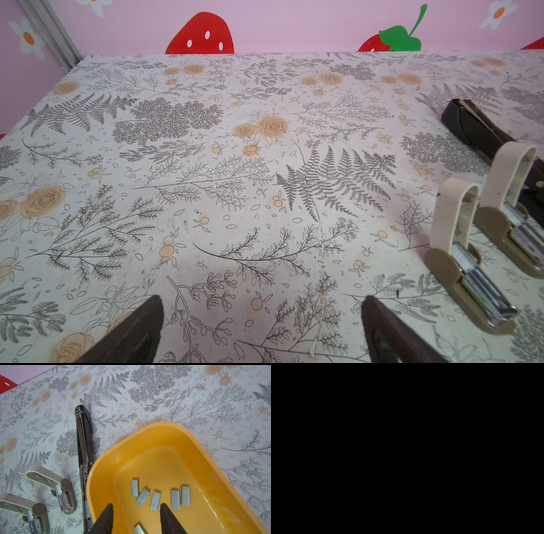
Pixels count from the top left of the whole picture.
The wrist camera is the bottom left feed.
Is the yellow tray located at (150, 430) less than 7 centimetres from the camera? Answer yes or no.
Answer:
no
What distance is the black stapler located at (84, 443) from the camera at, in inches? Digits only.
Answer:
9
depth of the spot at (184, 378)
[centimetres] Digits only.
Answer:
23
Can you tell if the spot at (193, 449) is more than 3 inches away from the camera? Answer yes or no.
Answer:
yes
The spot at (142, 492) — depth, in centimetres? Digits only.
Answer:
18
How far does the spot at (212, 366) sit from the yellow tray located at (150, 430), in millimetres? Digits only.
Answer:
212
